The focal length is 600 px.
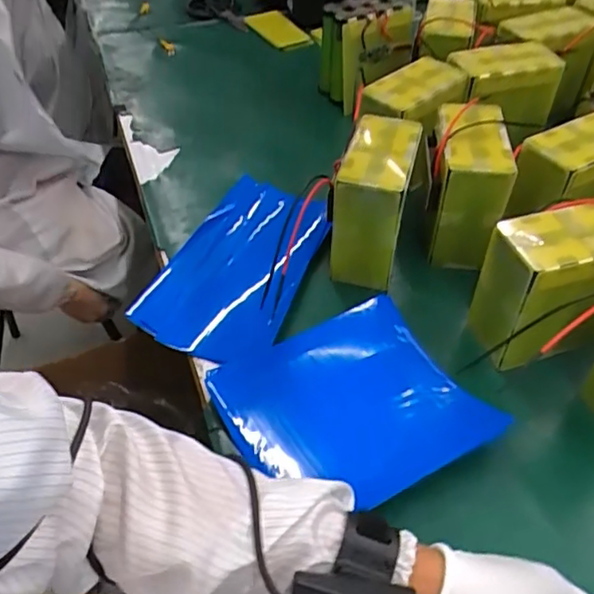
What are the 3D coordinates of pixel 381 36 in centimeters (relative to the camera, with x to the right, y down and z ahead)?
(13.8, -42.8, 98.5)

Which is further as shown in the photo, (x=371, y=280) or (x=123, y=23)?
(x=123, y=23)

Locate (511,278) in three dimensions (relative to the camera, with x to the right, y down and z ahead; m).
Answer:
(0.199, -0.017, 0.558)

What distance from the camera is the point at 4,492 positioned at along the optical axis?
0.257 m

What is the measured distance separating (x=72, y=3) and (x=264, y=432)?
1.172 metres

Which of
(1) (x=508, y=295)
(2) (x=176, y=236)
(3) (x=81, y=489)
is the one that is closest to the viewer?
(3) (x=81, y=489)

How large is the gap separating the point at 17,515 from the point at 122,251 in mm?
775

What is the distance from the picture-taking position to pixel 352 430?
0.576 m

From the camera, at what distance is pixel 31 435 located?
0.927ft

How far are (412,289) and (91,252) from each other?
0.546m

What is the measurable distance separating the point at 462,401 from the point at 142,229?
644 mm

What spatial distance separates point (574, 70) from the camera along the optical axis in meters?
0.910

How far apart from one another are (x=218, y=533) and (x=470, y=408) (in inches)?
12.34

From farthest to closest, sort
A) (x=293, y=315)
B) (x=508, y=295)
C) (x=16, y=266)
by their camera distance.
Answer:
(x=16, y=266), (x=293, y=315), (x=508, y=295)

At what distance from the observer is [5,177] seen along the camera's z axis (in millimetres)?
931

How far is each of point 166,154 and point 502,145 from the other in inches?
18.42

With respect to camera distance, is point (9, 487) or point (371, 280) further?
point (371, 280)

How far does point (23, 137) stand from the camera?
88.9cm

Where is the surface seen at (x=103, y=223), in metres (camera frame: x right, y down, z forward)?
(-0.325, -0.124, 1.011)

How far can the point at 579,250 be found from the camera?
554 mm

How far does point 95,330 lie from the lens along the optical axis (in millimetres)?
1217

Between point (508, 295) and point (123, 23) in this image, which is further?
point (123, 23)

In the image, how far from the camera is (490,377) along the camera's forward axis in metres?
0.633
